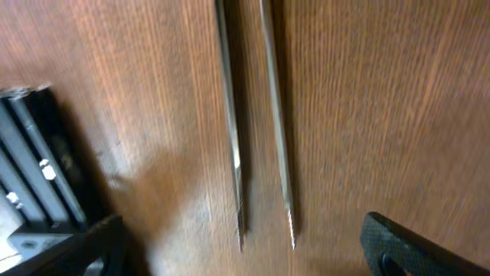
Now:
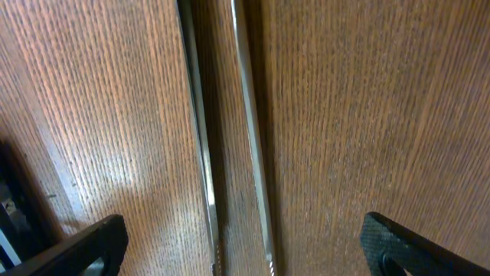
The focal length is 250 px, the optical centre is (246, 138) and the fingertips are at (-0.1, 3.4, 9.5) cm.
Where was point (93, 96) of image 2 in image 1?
[135, 62]
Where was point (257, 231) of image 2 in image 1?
[277, 184]
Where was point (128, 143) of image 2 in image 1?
[164, 105]
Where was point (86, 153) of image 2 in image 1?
[128, 115]
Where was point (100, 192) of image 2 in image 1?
[140, 149]
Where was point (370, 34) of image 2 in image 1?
out of view
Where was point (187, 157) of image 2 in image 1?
[215, 117]
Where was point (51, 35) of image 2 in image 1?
[101, 8]
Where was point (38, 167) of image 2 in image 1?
[88, 128]
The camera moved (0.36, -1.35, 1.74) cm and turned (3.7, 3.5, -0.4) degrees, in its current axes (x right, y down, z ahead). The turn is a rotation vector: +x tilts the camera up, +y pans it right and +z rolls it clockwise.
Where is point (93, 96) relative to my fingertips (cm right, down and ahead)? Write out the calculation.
Match in image 1: (135, 62)
Lens distortion: small
Without the rotation = (135, 62) rotated by (-3.7, -3.5, 0.4) degrees = (119, 77)
Parallax in x = 119 − 93 = 26 px
Pixels from centre = 119 − 246 = -127 px
Depth = (focal length × move right − pixels from centre × move ahead) ÷ parallax = (250 × 0.36 − (-127) × 1.74) ÷ 26 = (90 − (-220.98)) ÷ 26 = 310.98 ÷ 26 = 12.0 cm
Right of the camera = (x − centre x) × depth ÷ focal length = (93 − 246) × 12.0 ÷ 250 = -7.3 cm
Down from the camera = (y − centre y) × depth ÷ focal length = (96 − 138) × 12.0 ÷ 250 = -2.0 cm
Offset = (right, down, depth) − fingertips = (-7.3, -2.0, 12.0) − (-0.1, 3.4, 9.5) = (-7.2, -5.4, 2.5) cm
Is that point where the fingertips would close? no
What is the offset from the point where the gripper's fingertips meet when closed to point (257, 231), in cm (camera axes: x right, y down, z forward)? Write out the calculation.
Match in image 1: (277, 184)
Lens distortion: small
Without the rotation = (277, 184) rotated by (-3.7, -3.5, 0.4) degrees = (262, 201)
Parallax in y = 201 − 231 = -30 px
Pixels from centre = 201 − 138 = 63 px
Depth = (focal length × move down − pixels from centre × move ahead) ÷ parallax = (250 × (-1.35) − 63 × 1.74) ÷ (-30) = (-337.5 − 109.62) ÷ (-30) = -447.12 ÷ (-30) = 14.9 cm
Right of the camera = (x − centre x) × depth ÷ focal length = (257 − 246) × 14.9 ÷ 250 = 0.7 cm
Down from the camera = (y − centre y) × depth ÷ focal length = (231 − 138) × 14.9 ÷ 250 = 5.5 cm
Offset = (right, down, depth) − fingertips = (0.7, 5.5, 14.9) − (-0.1, 3.4, 9.5) = (0.8, 2.1, 5.4) cm
Is that point where the fingertips would close? no
